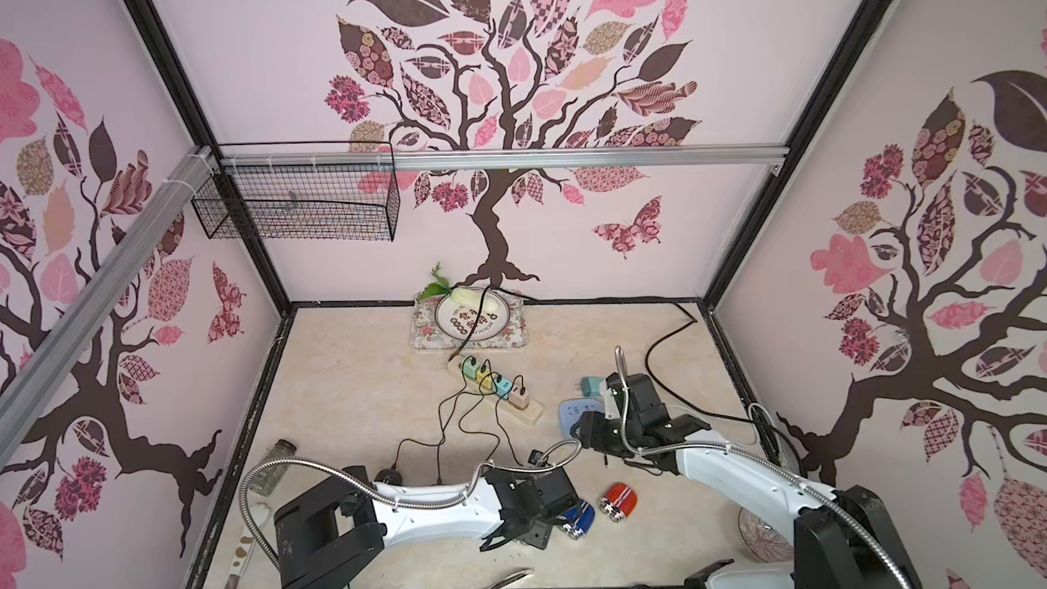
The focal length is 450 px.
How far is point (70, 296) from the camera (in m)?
0.615
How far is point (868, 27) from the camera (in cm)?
76.0
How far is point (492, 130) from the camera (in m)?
0.923
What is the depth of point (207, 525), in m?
0.907
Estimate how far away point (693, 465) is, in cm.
59.5
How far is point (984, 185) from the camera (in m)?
0.602
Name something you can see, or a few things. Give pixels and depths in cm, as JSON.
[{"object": "white plate with red print", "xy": [494, 318], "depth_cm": 118.4}, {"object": "floral rectangular tray", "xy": [425, 332], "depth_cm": 115.9}, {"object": "black wire basket", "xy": [361, 203], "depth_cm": 80.9}, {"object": "pale green vegetable", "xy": [465, 296], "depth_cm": 118.3}, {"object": "metal tongs", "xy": [527, 573], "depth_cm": 80.5}, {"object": "green leaf sprig", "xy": [441, 287], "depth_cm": 120.8}]
